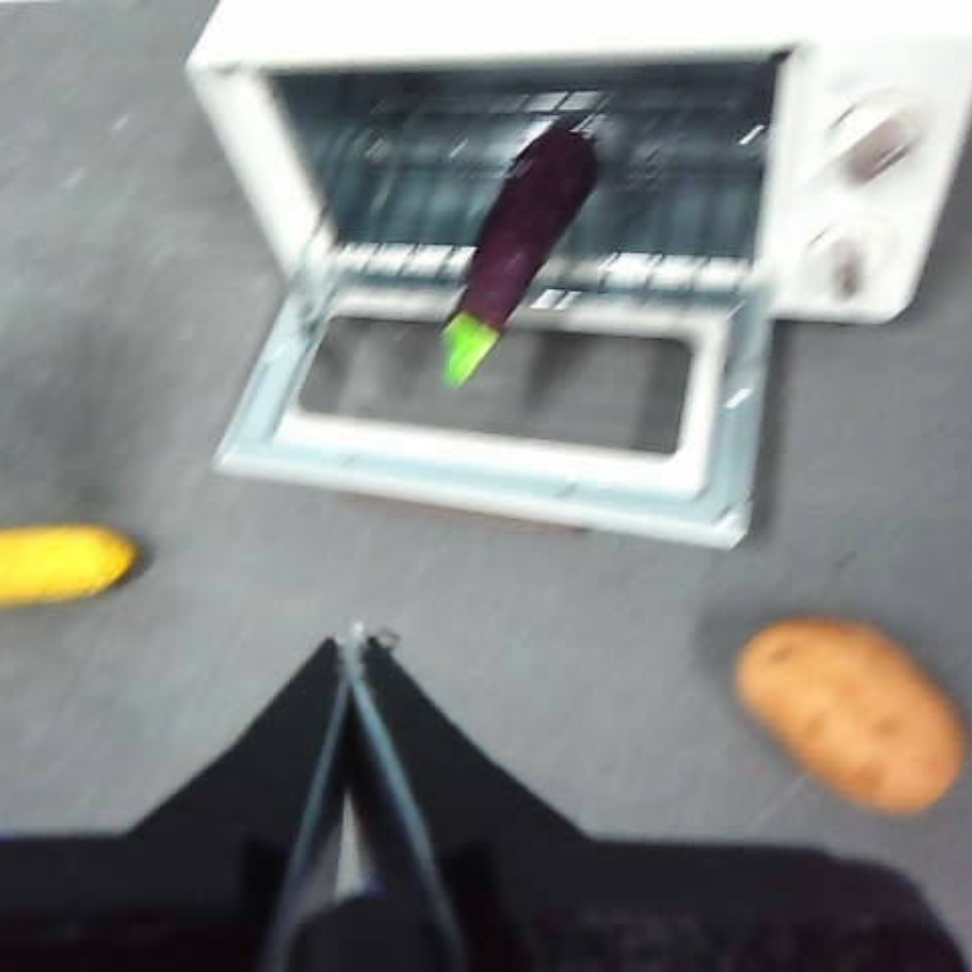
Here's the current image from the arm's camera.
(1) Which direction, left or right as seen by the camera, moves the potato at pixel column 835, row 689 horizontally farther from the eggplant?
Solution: Right.
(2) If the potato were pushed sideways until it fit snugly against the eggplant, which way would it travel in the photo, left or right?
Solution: Left.
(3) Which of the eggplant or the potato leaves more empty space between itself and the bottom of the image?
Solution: The eggplant.
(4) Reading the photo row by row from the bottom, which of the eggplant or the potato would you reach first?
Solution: The potato.
